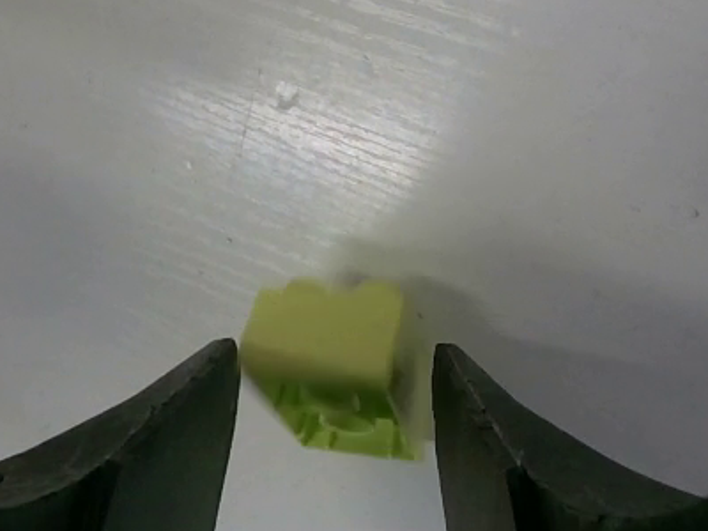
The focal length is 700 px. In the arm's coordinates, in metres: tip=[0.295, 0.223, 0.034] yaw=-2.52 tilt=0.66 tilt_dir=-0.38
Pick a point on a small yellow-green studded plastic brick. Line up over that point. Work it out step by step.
Small yellow-green studded plastic brick: at (330, 354)
Where the gripper would land: (332, 358)
Error right in the image ≈ 0.005 m
Error up in the image ≈ 0.007 m
Image right, in the arm's axes = (cos(yaw), sin(yaw)) = (cos(-2.52), sin(-2.52)) = (-0.813, -0.582)
Image up, in the arm's axes = (-sin(yaw), cos(yaw)) = (0.582, -0.813)
Move = error right * image right + error up * image up = 0.005 * (-0.813, -0.582) + 0.007 * (0.582, -0.813) = (0.000, -0.009) m
New position = tip + move = (0.295, 0.223) + (0.000, -0.009) = (0.295, 0.214) m
Length of the move = sqrt(0.000^2 + (-0.009)^2) = 0.009 m
Lined up before the move (within 0.02 m)? 0.009 < 0.02, so yes
